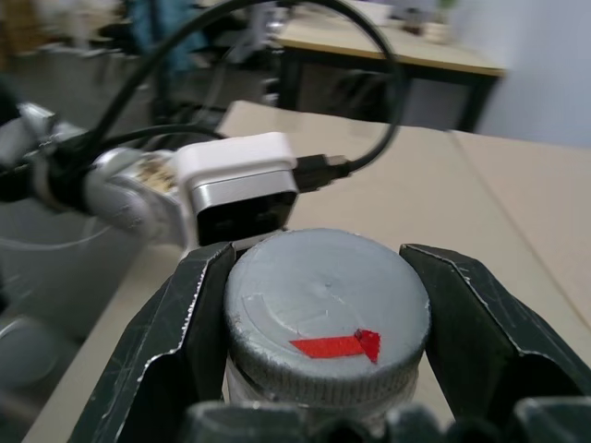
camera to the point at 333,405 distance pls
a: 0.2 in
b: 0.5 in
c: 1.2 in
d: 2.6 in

d

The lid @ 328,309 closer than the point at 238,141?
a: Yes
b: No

a

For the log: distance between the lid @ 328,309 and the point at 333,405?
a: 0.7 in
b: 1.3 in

a

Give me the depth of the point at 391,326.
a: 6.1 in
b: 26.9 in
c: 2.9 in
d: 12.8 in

c

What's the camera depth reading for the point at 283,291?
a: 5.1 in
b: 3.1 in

b

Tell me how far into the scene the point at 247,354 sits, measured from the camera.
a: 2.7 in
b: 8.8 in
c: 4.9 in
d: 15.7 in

a

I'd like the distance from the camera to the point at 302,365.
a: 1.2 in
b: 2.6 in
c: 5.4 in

b

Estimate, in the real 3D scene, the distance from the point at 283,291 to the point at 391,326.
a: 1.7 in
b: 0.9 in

b

